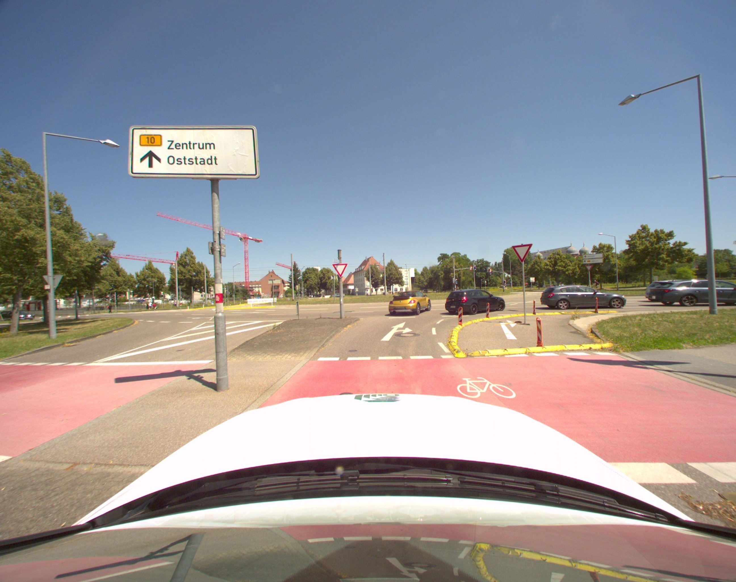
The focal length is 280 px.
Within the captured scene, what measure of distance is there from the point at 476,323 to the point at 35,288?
1141 inches

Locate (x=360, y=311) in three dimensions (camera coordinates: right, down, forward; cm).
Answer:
(-89, 158, 1996)

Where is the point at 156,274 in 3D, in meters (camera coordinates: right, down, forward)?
(-56.70, -3.84, 71.91)

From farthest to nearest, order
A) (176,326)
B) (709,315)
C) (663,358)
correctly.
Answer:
(176,326)
(709,315)
(663,358)

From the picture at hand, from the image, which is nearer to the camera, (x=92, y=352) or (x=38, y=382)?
(x=38, y=382)

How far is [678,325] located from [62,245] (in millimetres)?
29608

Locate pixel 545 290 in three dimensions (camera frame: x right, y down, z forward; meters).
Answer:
(10.79, 0.04, 17.23)

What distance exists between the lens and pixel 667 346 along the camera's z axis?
640 cm

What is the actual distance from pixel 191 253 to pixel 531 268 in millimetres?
92590

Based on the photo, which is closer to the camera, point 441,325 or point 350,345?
point 350,345

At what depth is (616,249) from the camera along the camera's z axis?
52.7 meters

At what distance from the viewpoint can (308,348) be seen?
23.2 ft

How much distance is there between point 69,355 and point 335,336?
28.4ft

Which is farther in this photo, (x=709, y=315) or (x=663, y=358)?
(x=709, y=315)

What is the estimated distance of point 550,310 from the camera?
15.4 metres

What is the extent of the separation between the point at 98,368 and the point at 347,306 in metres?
20.4

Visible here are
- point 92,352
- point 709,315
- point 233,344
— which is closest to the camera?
point 233,344

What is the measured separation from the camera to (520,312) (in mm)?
15236

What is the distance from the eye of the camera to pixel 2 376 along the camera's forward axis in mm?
6458

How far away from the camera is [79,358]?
8.34m

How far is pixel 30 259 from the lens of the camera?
16.1 metres

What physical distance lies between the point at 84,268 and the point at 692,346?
3542 cm

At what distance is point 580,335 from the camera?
8236mm
